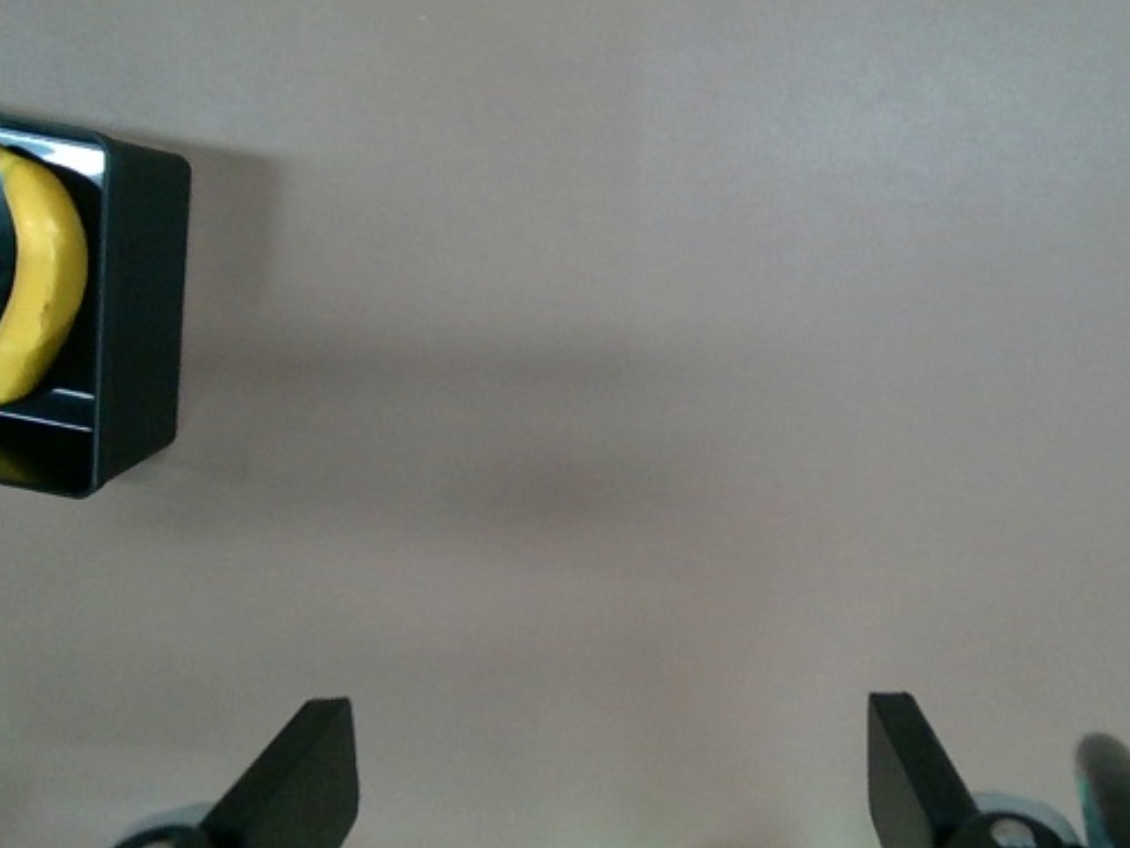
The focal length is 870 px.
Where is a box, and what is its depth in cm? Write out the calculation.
Location: (102, 412)
Opposite edges: (66, 127), (66, 493)
Size in the image = 493 - 127 = 366 px
Actual size ≈ 25.3 cm
Distance = focal length * actual size / size in the image = 870 * 25.3 / 366 = 60.1 cm
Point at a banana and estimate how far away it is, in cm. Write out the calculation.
Location: (50, 248)
Opposite edges: (30, 393), (34, 161)
Size in the image = sqrt((34 - 30)^2 + (393 - 161)^2) = 232 px
Actual size ≈ 16.4 cm
Distance = focal length * actual size / size in the image = 870 * 16.4 / 232 = 61.5 cm
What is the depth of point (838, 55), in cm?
57.8
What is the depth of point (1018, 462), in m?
0.622
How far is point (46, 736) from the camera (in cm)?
72.7
